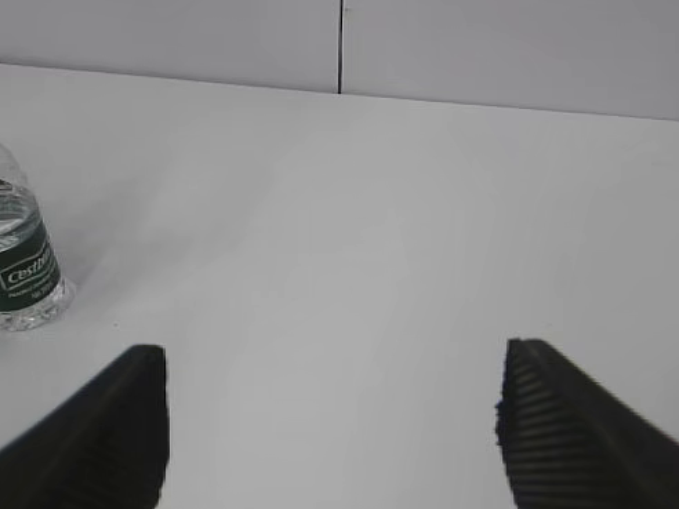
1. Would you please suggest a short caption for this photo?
Gripper's view of a nearly empty workspace
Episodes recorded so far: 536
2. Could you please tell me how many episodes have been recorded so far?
536 episodes
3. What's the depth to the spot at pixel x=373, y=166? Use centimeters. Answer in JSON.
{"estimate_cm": 66.0}
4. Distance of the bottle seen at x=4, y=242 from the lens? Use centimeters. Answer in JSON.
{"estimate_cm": 43.2}
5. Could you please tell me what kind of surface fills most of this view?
A plain, pale white or grey surface
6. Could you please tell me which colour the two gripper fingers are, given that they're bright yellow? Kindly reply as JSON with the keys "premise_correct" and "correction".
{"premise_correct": false, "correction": "The gripper fingers are black, not bright yellow."}
